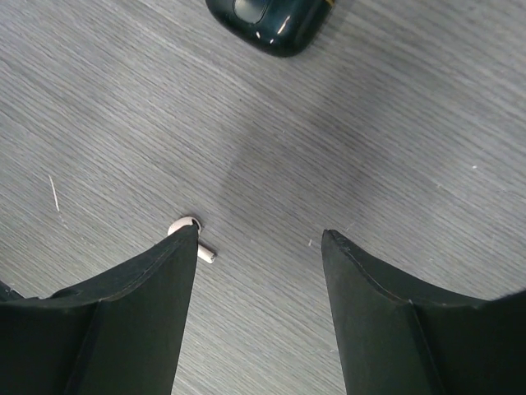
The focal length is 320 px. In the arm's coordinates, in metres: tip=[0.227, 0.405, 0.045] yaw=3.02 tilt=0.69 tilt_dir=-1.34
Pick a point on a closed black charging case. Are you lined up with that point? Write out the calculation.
Closed black charging case: pixel (271, 18)
Where the gripper would land if lowered vertically: (272, 219)
Gap right in the image ~ 0.005 m
Gap up in the image ~ 0.091 m
Image right, in the arm's axes = (cos(yaw), sin(yaw)) = (cos(3.02), sin(3.02)) = (-0.993, 0.121)
Image up, in the arm's axes = (-sin(yaw), cos(yaw)) = (-0.121, -0.993)
Move = gap right * image right + gap up * image up = 0.005 * (-0.993, 0.121) + 0.091 * (-0.121, -0.993) = (-0.016, -0.090) m
Goal = tip + move = (0.227, 0.405) + (-0.016, -0.090) = (0.211, 0.315) m
Distance to move = sqrt((-0.016)**2 + (-0.090)**2) = 0.091 m
Lined up (within 0.02 m)? 0.091 >= 0.02, so no
